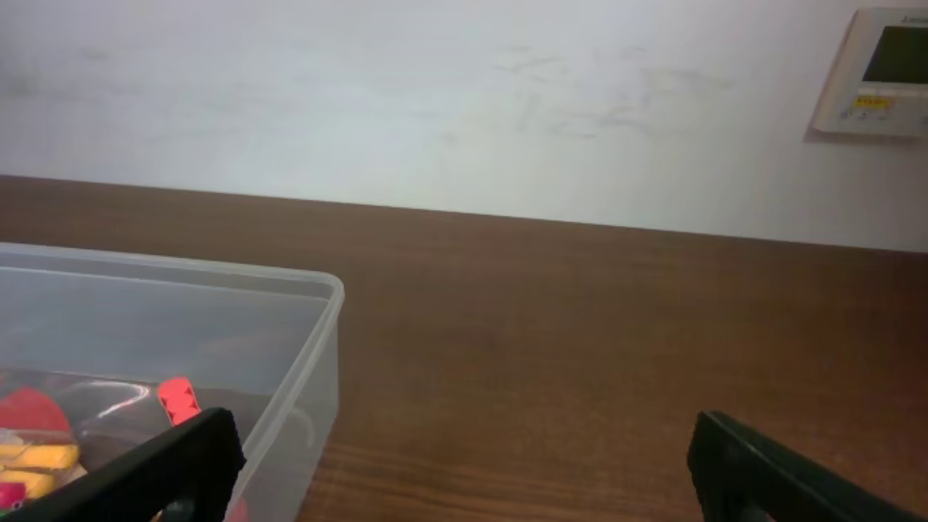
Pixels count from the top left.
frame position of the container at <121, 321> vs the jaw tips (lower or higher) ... Higher
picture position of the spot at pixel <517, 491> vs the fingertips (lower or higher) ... Lower
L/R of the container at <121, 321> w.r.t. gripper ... Left
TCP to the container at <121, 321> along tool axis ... 19 cm
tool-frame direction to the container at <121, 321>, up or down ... Down
